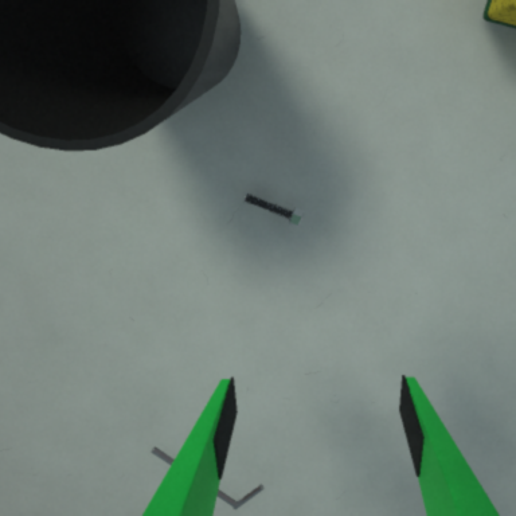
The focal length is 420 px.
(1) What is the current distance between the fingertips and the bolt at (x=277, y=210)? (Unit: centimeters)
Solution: 11.0 centimeters.
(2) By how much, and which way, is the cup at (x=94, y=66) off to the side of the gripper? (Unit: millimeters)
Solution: 94 millimeters left.
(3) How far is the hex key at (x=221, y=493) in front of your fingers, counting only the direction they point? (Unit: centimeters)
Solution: 10.0 centimeters.
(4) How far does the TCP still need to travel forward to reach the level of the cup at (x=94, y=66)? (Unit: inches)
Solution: 2.5 inches.
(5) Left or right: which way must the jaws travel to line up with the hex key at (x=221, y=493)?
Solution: Left.
